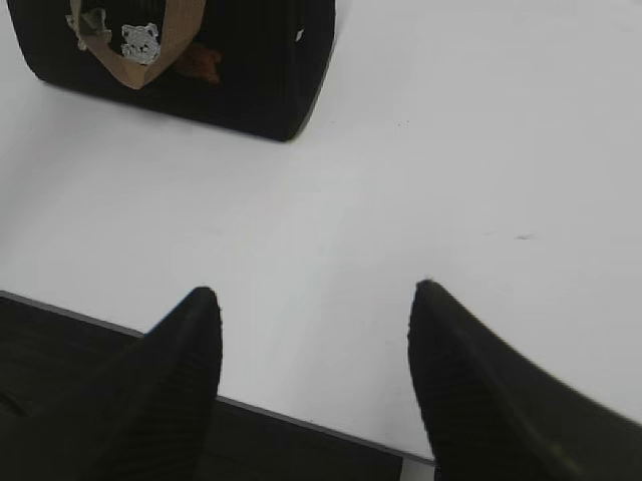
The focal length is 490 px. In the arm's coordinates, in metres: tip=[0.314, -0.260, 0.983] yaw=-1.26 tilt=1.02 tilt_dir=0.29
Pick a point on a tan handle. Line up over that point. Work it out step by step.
Tan handle: pixel (184, 14)
Going straight down, the gripper lands at: (301, 461)
Error right in the image ~ -0.086 m
Error up in the image ~ 0.275 m
Image right, in the arm's axes = (cos(yaw), sin(yaw)) = (cos(-1.26), sin(-1.26)) = (0.306, -0.952)
Image up, in the arm's axes = (-sin(yaw), cos(yaw)) = (0.952, 0.306)
Move = error right * image right + error up * image up = -0.086 * (0.306, -0.952) + 0.275 * (0.952, 0.306) = (0.235, 0.166) m
Goal = tip + move = (0.314, -0.260) + (0.235, 0.166) = (0.549, -0.094) m
Length of the move = sqrt(0.235**2 + 0.166**2) = 0.288 m
Lined up already (within 0.02 m)? 0.288 >= 0.02, so no
